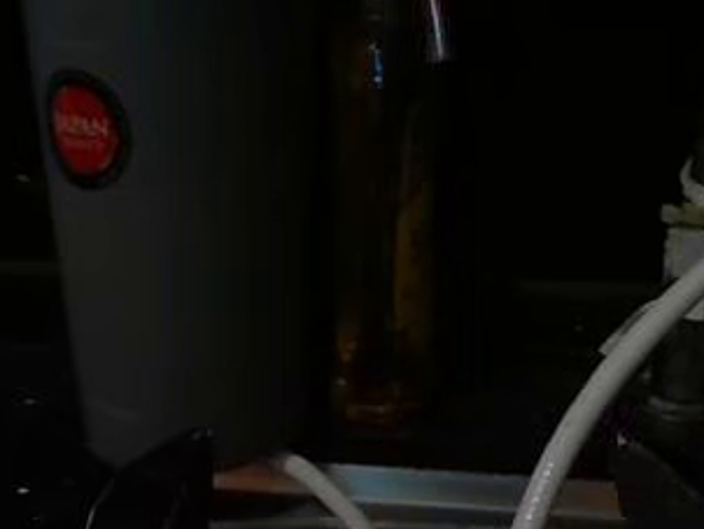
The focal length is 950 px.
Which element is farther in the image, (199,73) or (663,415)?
(663,415)

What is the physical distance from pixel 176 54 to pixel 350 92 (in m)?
0.089

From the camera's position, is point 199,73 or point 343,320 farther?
point 343,320

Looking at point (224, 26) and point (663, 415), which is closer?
point (224, 26)

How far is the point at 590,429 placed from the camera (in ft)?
1.071

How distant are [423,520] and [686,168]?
0.206m

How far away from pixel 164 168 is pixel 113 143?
0.022m

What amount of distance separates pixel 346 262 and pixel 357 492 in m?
0.109

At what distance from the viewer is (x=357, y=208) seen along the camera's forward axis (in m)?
0.437

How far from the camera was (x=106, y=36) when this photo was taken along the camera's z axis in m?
0.361

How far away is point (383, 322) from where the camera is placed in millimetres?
458

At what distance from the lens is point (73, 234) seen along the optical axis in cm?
39.9

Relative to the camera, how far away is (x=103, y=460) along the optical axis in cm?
43.3

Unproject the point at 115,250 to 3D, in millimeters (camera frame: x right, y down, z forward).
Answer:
(-99, -6, 390)

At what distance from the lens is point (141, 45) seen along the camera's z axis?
0.360m

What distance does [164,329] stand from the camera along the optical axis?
1.314ft

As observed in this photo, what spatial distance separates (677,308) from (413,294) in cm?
14.8

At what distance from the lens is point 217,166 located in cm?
38.0

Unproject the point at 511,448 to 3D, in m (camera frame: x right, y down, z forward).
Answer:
(0.077, 0.089, 0.450)

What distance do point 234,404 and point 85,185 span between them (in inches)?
4.60

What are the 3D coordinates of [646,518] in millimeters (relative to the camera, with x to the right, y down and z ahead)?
(32, 27, 100)
